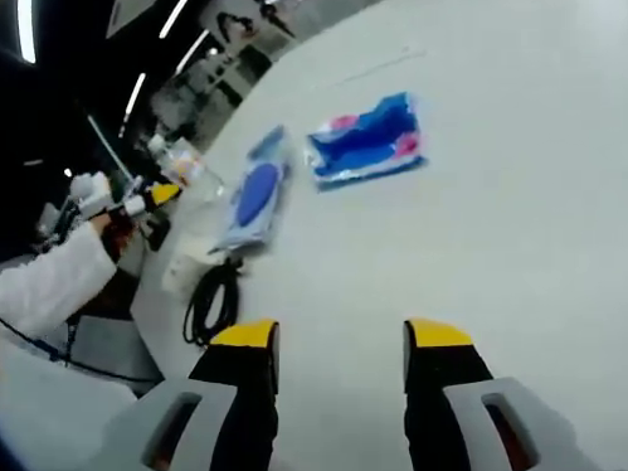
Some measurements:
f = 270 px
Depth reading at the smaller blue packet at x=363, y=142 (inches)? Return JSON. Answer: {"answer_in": 10.5}
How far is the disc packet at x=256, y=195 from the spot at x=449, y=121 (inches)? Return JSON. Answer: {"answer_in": 10.6}
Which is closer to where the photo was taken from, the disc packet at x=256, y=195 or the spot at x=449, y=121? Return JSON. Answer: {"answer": "spot at x=449, y=121"}
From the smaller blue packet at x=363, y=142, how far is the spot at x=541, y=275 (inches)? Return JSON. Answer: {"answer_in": 8.4}
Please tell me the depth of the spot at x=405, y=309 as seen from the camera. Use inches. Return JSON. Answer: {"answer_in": 6.7}
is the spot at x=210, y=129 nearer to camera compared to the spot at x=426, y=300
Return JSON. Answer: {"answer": false}
